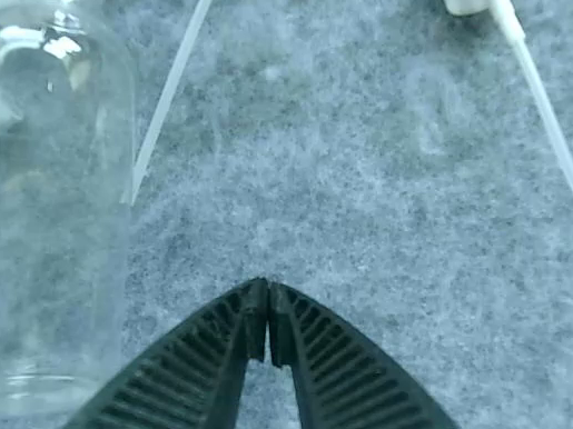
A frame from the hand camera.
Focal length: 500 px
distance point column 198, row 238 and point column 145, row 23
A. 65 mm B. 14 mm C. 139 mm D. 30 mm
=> A
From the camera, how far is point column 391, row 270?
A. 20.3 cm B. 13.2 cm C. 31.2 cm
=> B
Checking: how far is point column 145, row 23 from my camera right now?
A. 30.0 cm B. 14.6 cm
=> B
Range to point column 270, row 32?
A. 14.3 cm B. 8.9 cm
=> A
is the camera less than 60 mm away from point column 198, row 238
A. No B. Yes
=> A
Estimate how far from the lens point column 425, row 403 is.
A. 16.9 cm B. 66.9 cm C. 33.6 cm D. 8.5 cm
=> D
